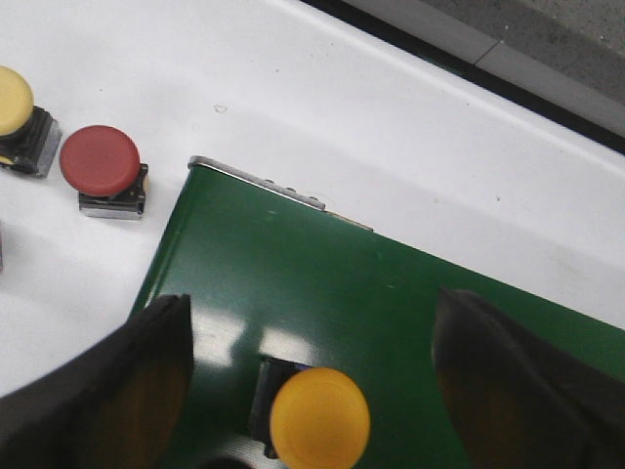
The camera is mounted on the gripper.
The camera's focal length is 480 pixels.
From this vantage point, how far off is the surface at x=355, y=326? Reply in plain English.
Estimated at 26.5 cm.
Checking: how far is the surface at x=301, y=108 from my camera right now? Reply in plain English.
36.2 cm.
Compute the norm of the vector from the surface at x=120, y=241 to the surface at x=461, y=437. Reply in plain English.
About 25.9 cm.
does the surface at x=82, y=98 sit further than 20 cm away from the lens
Yes
